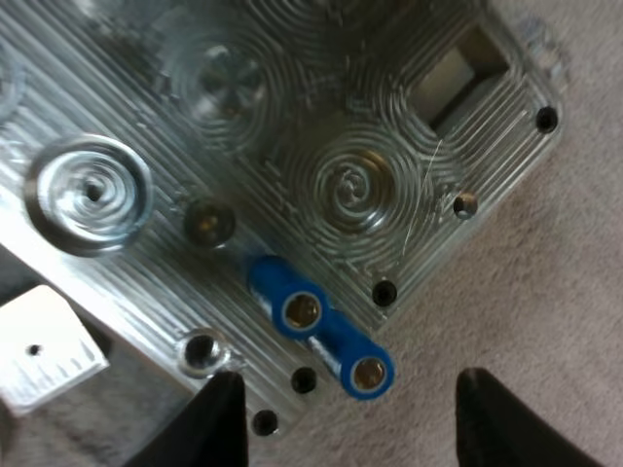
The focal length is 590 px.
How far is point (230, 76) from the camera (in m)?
0.199
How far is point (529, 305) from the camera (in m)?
0.320
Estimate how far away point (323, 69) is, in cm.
20.8
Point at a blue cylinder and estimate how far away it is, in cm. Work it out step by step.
Pixel: (295, 304)
Endpoints: (270, 318), (302, 276)
Apparent size = √((302 − 270)² + (318 − 276)²) = 53 px
True size ≈ 1.6 cm
Depth = focal length × true size / apparent size = 590 × 1.6 / 53 = 17.8 cm
